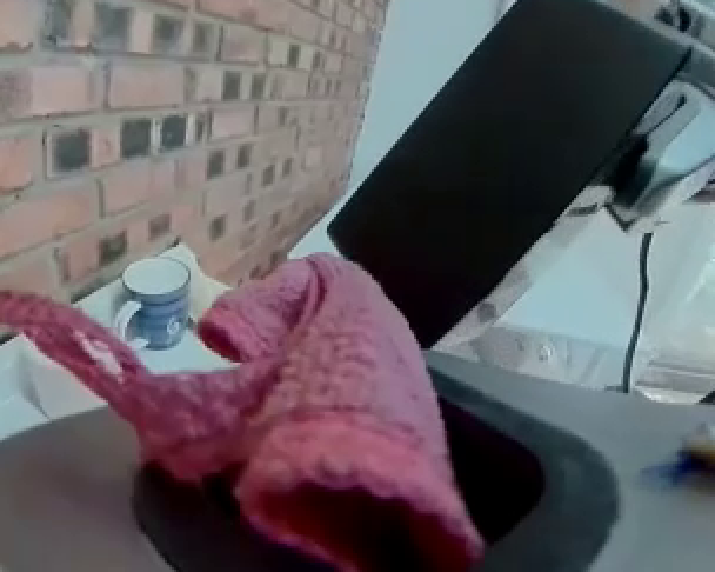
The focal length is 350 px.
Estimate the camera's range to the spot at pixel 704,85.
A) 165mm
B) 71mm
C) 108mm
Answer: C
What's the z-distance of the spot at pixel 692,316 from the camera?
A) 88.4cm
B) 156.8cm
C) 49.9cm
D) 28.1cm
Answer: B
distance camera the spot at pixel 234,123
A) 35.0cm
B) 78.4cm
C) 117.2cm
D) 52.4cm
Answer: D
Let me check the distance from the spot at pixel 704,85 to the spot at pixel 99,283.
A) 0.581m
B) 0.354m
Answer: A
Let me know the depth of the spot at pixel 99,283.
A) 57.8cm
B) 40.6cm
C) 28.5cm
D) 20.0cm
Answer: B
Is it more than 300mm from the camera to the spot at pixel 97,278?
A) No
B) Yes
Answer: B
